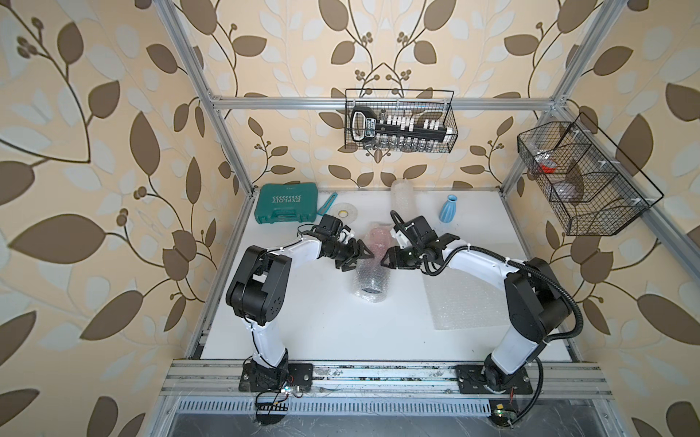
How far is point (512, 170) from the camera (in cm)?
117.3
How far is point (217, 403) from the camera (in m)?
0.722
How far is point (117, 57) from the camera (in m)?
0.609
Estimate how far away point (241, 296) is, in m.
0.508
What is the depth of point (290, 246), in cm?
61.3
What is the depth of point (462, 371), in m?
0.761
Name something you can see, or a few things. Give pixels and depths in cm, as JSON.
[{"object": "aluminium front rail", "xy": [179, 377], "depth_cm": 77.1}, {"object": "black socket bit holder", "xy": [366, 125], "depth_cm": 85.8}, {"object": "green plastic tool case", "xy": [298, 201], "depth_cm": 111.9}, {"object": "red item in basket", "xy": [548, 170], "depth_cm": 82.9}]
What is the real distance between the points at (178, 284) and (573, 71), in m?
1.377
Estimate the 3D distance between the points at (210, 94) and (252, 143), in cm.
21.7
